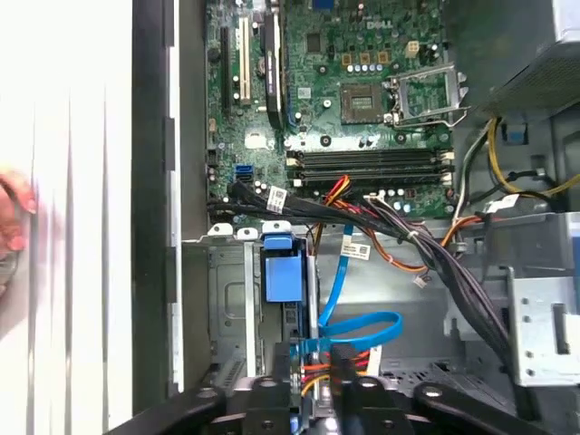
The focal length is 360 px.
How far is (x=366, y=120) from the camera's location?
1.179 ft

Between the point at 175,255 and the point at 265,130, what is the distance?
19.7 cm

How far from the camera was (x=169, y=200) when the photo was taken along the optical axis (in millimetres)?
208

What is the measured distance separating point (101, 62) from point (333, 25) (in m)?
0.257

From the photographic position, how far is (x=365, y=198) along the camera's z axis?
1.021 feet

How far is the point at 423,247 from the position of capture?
282 millimetres

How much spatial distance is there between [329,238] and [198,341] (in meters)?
0.158

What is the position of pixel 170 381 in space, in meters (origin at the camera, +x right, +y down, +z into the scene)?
(-0.065, 0.090, 0.200)

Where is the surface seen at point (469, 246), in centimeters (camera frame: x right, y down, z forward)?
(16.1, 2.2, 31.6)

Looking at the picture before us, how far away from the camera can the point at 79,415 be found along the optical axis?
368 millimetres

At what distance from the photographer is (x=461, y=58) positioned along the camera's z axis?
0.343 meters

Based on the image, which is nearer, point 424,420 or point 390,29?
point 424,420

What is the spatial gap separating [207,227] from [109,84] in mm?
201

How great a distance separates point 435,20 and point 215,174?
10.87 inches

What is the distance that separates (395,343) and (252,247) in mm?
221

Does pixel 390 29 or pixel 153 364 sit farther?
pixel 390 29

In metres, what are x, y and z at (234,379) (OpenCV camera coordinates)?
(-0.046, 0.134, 0.305)

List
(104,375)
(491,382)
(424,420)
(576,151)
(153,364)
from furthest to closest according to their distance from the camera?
(104,375) → (576,151) → (491,382) → (153,364) → (424,420)

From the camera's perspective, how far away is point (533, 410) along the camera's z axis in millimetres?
213

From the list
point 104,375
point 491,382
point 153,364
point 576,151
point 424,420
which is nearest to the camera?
point 424,420

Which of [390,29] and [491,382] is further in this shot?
[390,29]

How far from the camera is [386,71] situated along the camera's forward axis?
36.4 centimetres

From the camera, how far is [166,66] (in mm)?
212
